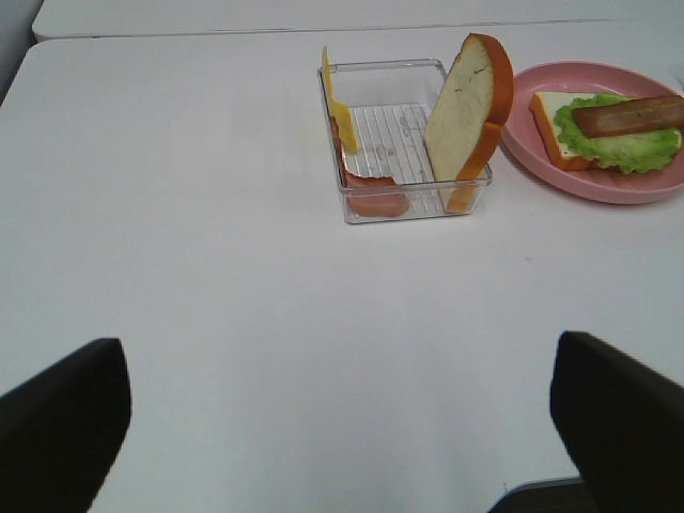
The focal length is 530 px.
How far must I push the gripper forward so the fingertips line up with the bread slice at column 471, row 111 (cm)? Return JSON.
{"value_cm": 34.6}

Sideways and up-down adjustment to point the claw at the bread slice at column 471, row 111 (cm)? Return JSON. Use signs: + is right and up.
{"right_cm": 11.5, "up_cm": 1.1}

